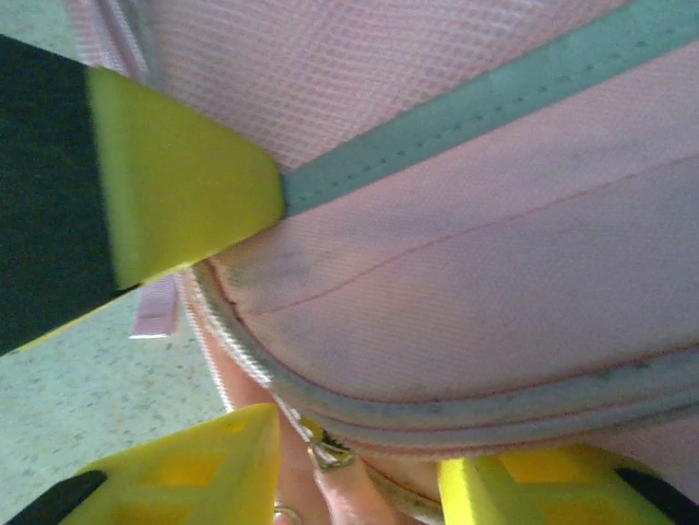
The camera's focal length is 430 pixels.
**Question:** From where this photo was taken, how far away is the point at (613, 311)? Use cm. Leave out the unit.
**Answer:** 6.8

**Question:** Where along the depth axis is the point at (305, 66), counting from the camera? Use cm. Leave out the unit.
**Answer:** 8.2

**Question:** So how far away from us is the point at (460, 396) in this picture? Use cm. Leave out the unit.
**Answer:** 7.3

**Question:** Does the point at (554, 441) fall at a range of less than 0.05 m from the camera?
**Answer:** No.

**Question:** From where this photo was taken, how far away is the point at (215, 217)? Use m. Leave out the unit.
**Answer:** 0.078

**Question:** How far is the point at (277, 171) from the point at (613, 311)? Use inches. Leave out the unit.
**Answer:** 2.5

